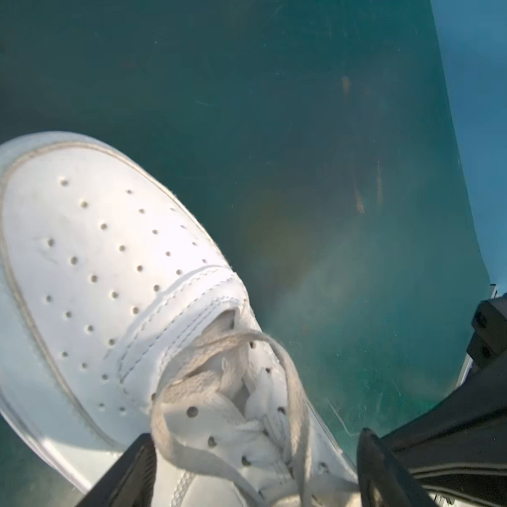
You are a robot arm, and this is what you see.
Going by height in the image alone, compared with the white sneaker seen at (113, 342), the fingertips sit lower.
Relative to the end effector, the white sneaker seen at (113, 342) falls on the left.
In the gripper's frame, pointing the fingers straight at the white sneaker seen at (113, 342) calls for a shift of 1.8 inches to the left and 1.1 inches up.
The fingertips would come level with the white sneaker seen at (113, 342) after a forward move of 0.5 inches.
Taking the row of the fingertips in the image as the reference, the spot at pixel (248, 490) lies below it.
